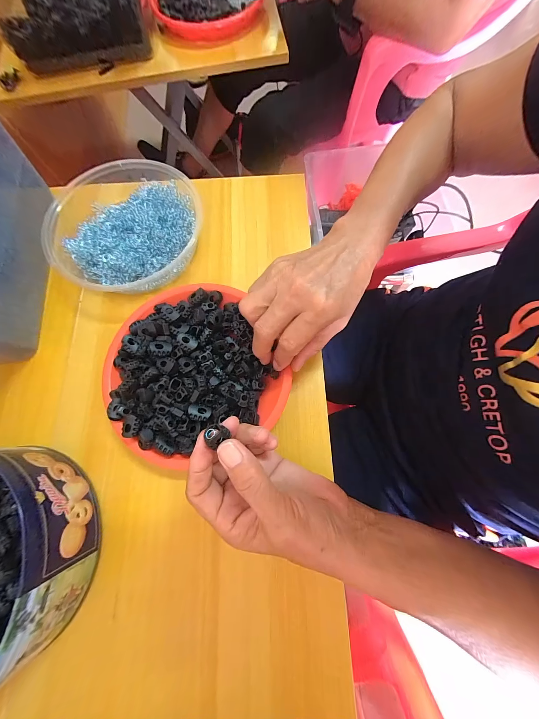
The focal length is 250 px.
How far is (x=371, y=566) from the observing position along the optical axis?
0.179 metres

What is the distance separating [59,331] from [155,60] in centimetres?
58.9

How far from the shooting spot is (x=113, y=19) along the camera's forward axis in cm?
45.0

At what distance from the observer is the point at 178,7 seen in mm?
492

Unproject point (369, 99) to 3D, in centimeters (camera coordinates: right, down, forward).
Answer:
(22.5, -58.6, 56.6)

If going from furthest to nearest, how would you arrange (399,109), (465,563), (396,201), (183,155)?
(183,155), (399,109), (396,201), (465,563)

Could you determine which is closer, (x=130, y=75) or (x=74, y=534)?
(x=74, y=534)

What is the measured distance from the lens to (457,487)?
11.98 inches

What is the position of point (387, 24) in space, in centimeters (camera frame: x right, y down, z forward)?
(21.4, -60.9, 45.6)

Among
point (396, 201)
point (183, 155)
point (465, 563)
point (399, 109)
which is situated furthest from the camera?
point (183, 155)

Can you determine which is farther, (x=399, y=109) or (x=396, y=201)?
(x=399, y=109)

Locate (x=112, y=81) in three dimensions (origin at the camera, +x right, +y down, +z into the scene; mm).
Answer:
(-308, -544, 492)

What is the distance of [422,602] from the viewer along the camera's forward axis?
18.4cm

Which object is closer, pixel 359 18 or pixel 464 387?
pixel 464 387

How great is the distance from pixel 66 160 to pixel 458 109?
139.6 centimetres

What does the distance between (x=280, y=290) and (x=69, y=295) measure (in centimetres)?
27.3

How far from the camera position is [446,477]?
311 mm

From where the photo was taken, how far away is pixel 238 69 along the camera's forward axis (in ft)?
1.649

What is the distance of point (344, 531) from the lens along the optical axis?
177 millimetres

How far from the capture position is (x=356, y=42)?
538 millimetres

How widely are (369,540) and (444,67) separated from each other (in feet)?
3.051

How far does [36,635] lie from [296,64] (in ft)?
3.300

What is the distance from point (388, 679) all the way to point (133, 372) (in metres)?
0.715
